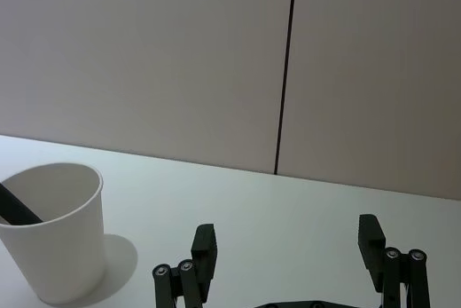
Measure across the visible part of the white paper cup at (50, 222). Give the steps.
Real size ≈ 13.1 cm
Edges: (48, 164), (53, 303)
Apparent size = √((53 - 48)² + (303 - 164)²) = 139 px
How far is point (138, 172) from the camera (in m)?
0.51
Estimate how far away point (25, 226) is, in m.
0.26
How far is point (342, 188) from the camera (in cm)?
52.3
